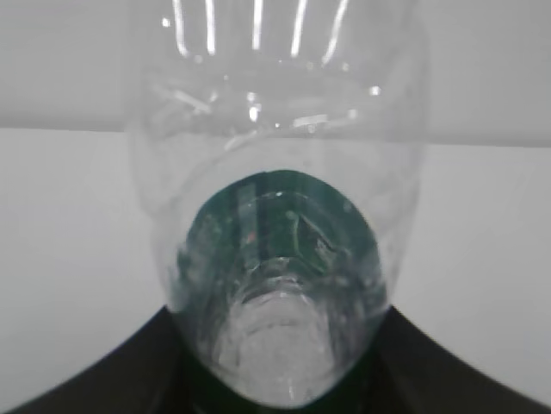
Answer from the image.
Is it more than 19 centimetres from the camera to point <373, 349>? True or false? False
Camera-to-point <455, 47> range? Spell it out. Thirty-nine centimetres
Checking: how far is point <523, 40> from point <373, 349>? Spell it out. Thirty-nine centimetres
am i right that point <454, 177> is further from camera than point <534, 337>
True or false? True
Given point <25, 55> and point <374, 329>, return the one closer to the camera. Point <374, 329>
What depth would a depth sensor at the camera report for point <523, 40>? Spell it out. Thirty-seven centimetres
Kindly provide the distance between point <374, 329> and point <455, 47>. Spell it out. Thirty-seven centimetres
